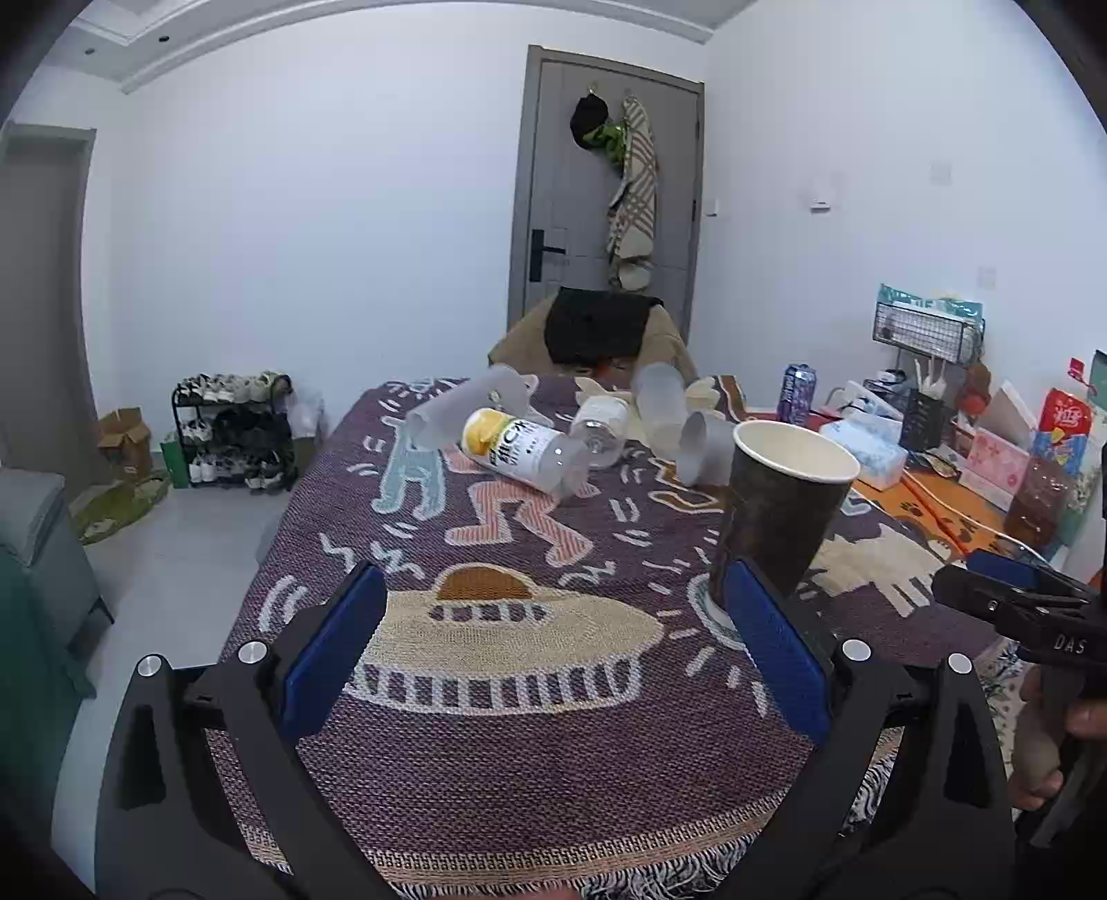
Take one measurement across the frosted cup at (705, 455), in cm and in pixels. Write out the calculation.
Real size: about 7.5 cm
Opposite edges: (700, 484), (712, 415)
Size in pixels = sqrt((712 - 700)^2 + (484 - 415)^2) = 70 px
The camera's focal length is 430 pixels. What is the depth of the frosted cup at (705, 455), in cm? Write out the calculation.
Distance from the camera = focal length * real size / size in pixels = 430 * 7.5 / 70 = 46.1 cm
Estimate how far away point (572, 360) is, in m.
1.204
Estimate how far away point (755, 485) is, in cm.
22.3
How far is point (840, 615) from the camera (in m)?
0.269
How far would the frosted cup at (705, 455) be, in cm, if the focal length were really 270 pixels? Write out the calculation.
Distance from the camera = focal length * real size / size in pixels = 270 * 7.5 / 70 = 28.9 cm
